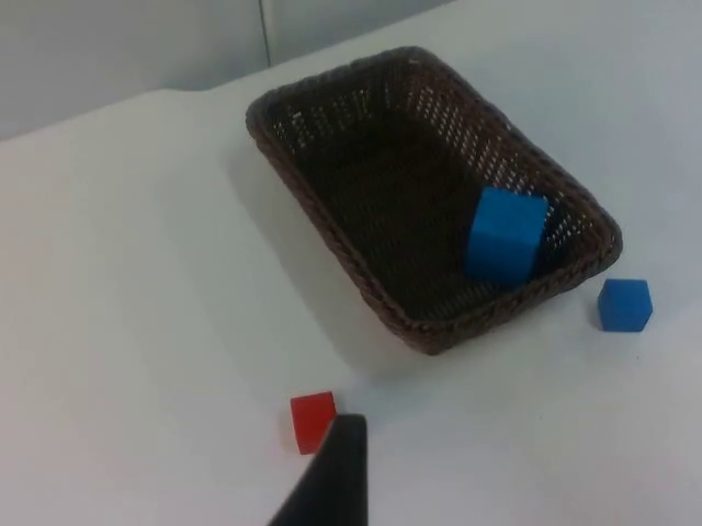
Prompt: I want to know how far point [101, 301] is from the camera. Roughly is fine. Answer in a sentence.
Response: The camera is separated from point [101, 301] by 0.54 m.

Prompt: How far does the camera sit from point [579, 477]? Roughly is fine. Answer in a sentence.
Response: From the viewpoint of this photo, point [579, 477] is 0.44 m away.

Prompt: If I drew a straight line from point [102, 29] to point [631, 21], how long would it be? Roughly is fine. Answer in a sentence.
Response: Going straight from point [102, 29] to point [631, 21] covers 0.57 m.

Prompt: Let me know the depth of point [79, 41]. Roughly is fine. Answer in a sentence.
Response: In this image, the depth of point [79, 41] is roughly 0.64 m.

